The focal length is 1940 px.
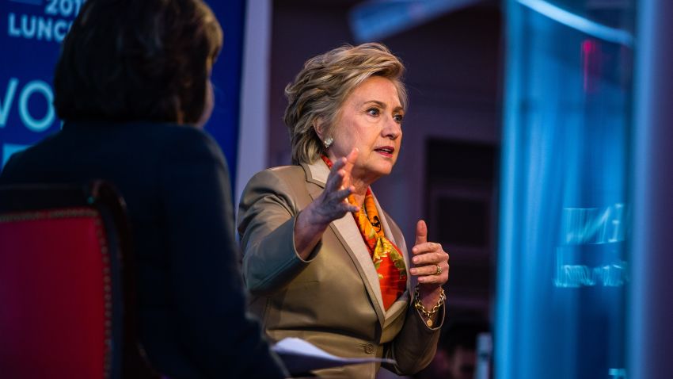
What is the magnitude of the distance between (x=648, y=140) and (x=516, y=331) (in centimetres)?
109

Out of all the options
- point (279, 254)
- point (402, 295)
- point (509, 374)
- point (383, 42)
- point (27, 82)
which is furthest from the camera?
point (383, 42)

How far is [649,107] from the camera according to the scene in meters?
6.16

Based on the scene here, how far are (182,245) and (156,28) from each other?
36 centimetres

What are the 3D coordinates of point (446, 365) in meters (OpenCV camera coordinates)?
(0.59, 0.95, 10.51)

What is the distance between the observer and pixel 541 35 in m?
6.95

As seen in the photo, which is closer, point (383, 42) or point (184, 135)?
point (184, 135)

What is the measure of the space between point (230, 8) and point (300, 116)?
1.24 metres

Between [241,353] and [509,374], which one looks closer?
[241,353]

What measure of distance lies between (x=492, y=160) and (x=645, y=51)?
10054 millimetres

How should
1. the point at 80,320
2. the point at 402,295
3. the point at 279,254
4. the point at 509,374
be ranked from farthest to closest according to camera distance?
the point at 509,374 → the point at 402,295 → the point at 279,254 → the point at 80,320

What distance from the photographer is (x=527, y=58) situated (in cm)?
698

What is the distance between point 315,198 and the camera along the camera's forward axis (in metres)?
4.34

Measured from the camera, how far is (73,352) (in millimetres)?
2652

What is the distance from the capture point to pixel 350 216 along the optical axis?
477 cm

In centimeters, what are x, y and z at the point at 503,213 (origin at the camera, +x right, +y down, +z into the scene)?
(61, 9, 708)

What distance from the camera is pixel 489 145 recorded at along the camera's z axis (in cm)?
1611

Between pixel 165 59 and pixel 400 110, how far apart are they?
2.30 meters

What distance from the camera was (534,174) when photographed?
6906mm

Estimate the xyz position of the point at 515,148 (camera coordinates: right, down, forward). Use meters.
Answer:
(0.64, -0.15, 6.97)

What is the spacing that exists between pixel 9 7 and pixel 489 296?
10373mm

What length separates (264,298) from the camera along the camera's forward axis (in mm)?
4398
